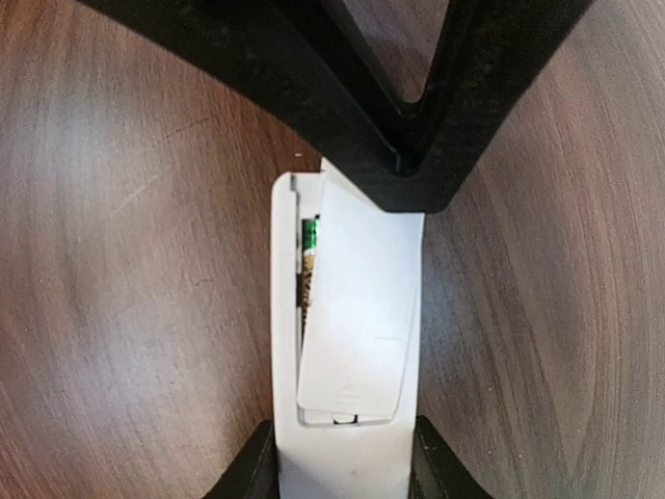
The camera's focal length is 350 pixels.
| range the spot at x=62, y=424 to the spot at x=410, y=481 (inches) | 4.6 |
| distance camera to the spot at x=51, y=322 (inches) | 3.5 |
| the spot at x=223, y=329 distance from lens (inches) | 3.8 |
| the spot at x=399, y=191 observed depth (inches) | 2.7 |
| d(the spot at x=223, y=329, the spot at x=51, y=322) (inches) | 2.5 |
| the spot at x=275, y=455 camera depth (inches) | 3.1 |
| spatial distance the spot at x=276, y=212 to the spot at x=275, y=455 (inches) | 2.4 |
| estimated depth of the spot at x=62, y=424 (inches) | 3.4 |
